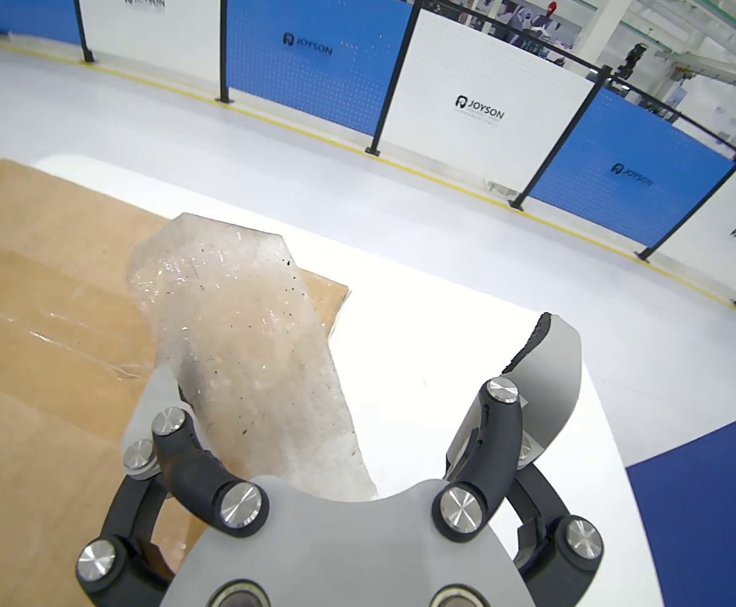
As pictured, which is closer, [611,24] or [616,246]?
[611,24]

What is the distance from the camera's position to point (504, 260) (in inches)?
82.17

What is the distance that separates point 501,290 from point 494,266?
23.8cm

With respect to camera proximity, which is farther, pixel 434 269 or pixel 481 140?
pixel 481 140

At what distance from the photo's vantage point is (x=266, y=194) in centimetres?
180.6

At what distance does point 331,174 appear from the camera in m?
2.210

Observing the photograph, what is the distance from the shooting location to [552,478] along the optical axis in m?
0.354

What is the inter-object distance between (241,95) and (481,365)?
3.138 m

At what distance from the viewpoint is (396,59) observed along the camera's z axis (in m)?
2.293

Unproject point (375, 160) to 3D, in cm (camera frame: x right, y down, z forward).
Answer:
(2.8, -121.5, 262.5)

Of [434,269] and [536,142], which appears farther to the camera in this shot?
[536,142]

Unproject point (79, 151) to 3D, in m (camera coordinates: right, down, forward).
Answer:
(-1.649, -0.862, 1.621)

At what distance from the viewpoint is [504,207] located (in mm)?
2767

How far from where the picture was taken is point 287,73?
243.8cm

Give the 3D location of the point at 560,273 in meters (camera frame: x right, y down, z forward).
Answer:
(1.403, -0.205, 2.221)

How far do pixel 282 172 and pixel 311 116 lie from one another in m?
0.988

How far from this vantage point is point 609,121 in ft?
7.683

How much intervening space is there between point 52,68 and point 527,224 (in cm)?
419.2

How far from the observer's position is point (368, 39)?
87.72 inches

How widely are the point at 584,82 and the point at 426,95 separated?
47.65 inches

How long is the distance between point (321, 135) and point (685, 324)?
3451mm
